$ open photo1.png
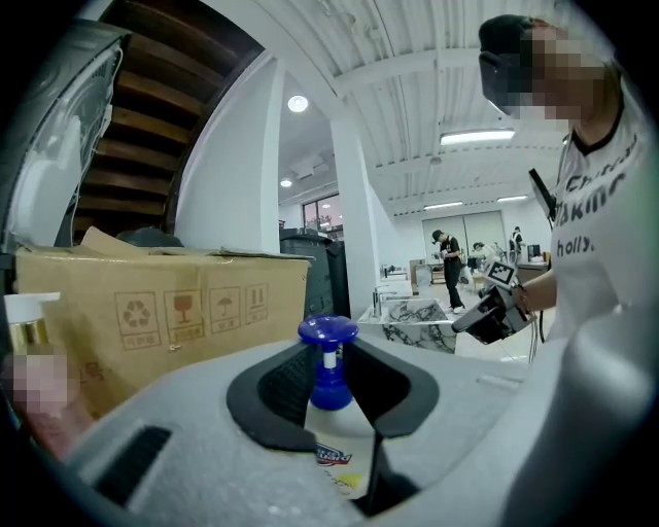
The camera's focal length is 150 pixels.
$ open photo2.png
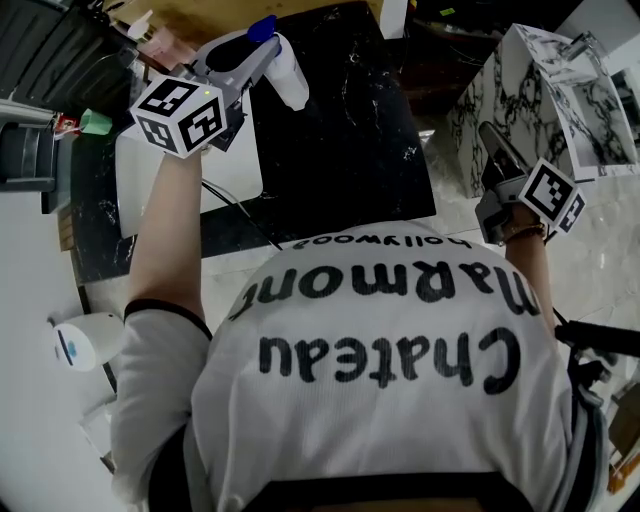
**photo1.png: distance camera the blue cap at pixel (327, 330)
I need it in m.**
~0.10 m

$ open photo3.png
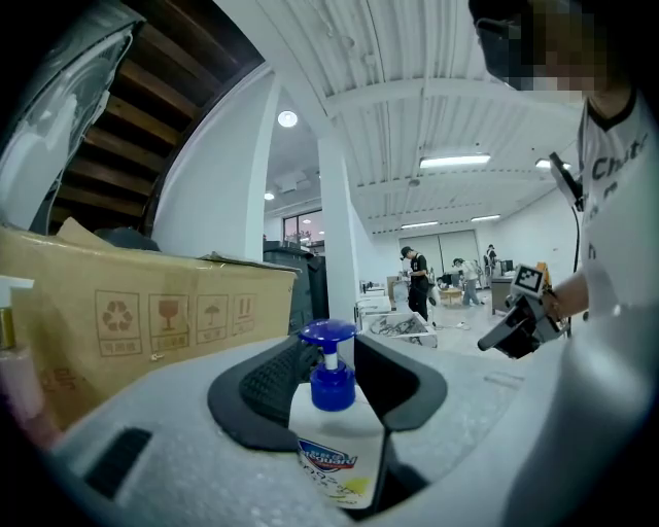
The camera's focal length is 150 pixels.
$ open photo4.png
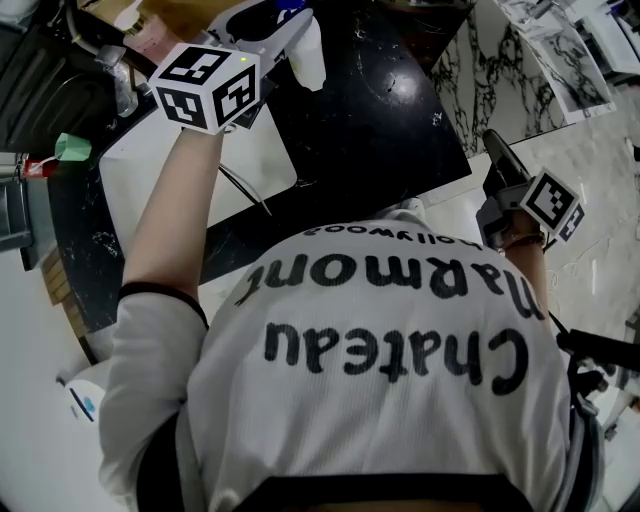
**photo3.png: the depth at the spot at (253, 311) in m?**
~0.26 m

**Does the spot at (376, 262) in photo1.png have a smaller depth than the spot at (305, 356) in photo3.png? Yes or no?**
no

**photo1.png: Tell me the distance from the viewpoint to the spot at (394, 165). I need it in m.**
~2.64 m

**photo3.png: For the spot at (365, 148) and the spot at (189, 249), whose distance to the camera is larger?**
the spot at (365, 148)

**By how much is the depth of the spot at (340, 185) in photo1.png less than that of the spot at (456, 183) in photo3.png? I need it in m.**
1.31 m

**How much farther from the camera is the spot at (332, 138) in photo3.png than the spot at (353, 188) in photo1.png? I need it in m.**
0.22 m

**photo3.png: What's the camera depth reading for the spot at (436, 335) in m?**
~0.56 m

